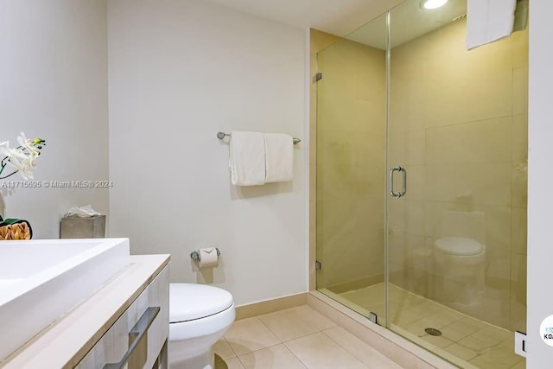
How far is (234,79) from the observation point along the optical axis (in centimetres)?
202

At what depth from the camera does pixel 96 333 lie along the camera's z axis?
47 cm

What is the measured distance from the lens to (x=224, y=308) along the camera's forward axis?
128 centimetres

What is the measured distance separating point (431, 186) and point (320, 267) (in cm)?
108

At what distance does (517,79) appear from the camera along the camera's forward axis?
1.62 meters

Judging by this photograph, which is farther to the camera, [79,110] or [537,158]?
[79,110]

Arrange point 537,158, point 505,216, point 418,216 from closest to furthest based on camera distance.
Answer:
point 537,158
point 505,216
point 418,216

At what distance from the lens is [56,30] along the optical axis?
118 cm

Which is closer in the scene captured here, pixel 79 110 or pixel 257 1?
pixel 79 110

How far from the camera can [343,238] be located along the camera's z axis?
2.39 meters

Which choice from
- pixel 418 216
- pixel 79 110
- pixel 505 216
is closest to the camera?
pixel 79 110

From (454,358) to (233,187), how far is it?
162 cm

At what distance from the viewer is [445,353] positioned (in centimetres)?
154

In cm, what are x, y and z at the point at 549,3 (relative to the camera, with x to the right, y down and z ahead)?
(100, -66, 104)

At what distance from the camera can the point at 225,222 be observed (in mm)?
2018

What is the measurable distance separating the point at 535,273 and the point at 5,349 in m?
1.54

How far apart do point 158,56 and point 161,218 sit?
3.35ft

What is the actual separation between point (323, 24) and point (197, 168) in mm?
1508

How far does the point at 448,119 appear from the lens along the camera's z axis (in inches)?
79.4

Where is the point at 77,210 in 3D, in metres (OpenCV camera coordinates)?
(-0.89, 0.12, 1.26)

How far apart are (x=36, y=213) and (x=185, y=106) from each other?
41.7 inches

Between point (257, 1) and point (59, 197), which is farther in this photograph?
point (257, 1)

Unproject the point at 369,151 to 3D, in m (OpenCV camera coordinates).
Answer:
(0.73, -0.26, 2.24)
